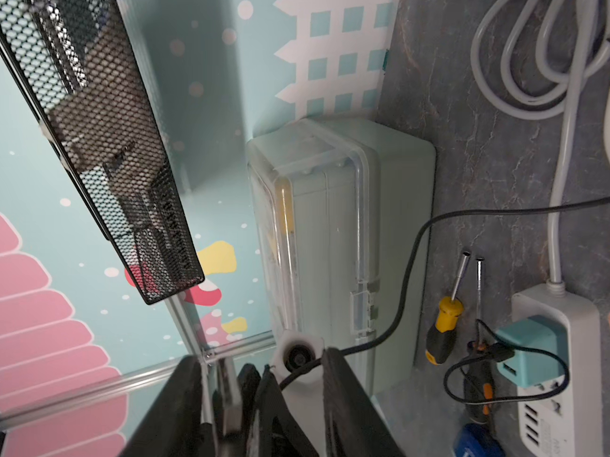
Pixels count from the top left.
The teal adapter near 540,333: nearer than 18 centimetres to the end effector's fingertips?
No
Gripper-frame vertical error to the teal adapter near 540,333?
11.4 centimetres down
